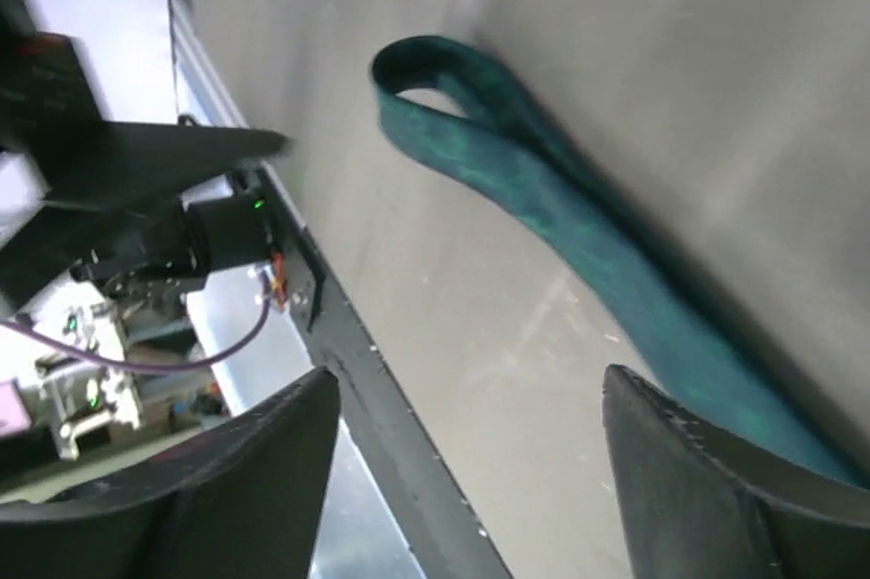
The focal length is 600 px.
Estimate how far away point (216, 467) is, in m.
0.084
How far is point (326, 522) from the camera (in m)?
0.681
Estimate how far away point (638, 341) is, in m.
0.208
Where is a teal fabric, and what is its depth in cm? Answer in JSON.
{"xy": [505, 151], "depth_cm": 22.5}
